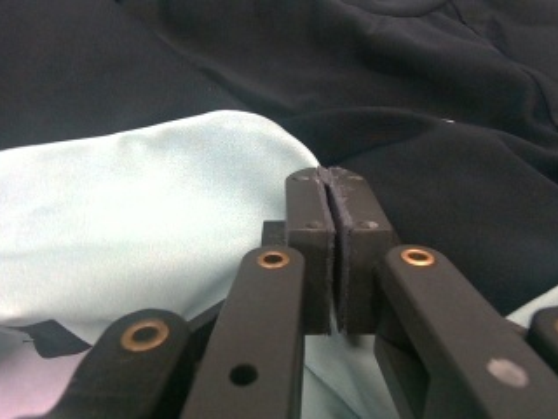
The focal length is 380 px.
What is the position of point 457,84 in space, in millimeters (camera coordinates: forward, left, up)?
(145, -70, 49)

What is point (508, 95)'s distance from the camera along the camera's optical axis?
13.7 cm

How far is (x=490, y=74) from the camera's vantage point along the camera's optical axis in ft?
0.467

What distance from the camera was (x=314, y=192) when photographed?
99 mm

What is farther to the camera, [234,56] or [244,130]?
[234,56]

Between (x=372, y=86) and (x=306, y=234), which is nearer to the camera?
(x=306, y=234)

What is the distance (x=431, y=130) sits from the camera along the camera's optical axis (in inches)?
4.47

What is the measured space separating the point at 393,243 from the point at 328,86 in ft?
0.331

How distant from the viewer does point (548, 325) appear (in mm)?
57

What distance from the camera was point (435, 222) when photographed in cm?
9.9

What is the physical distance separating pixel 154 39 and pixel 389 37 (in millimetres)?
111

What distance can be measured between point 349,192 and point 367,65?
3.43 inches

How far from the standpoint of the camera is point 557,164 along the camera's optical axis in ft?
0.400

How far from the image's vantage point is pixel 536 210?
10.9cm

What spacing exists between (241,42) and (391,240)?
13.6 cm

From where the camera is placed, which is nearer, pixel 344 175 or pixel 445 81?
pixel 344 175

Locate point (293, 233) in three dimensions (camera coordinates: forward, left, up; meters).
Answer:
(0.083, -0.003, -0.005)
